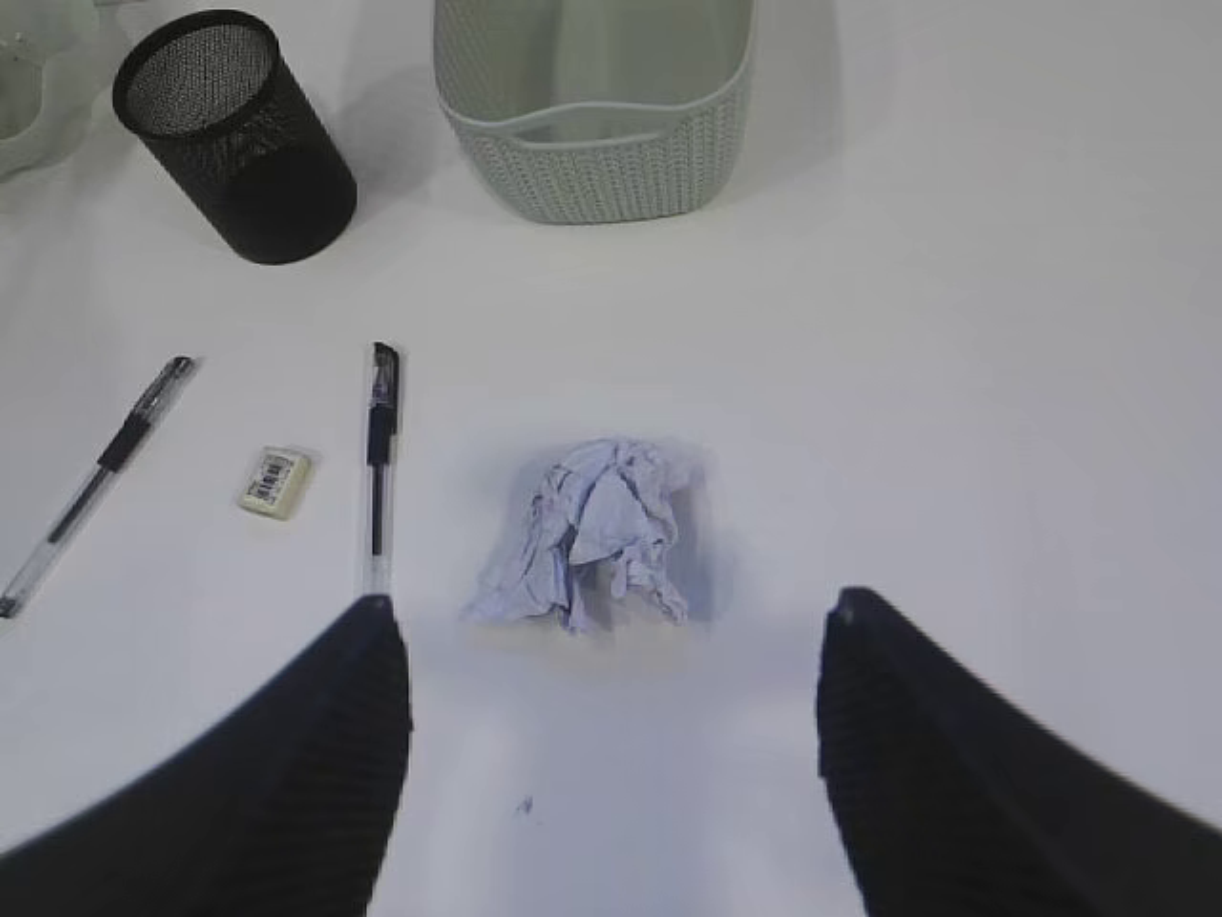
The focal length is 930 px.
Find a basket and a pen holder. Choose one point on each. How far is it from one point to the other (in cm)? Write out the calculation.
Basket: at (596, 109), depth ≈ 40.3 cm
Pen holder: at (210, 96), depth ≈ 49.4 cm
Gap across the image ≈ 20.7 cm
Depth gap = 49.4 − 40.3 = 9.1 cm
Straight-line distance = √(gap across the image² + depth gap²) = √(20.7² + 9.1²) = 22.6 cm
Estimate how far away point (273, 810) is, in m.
0.077
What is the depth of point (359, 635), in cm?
10.3
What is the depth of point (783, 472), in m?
0.425
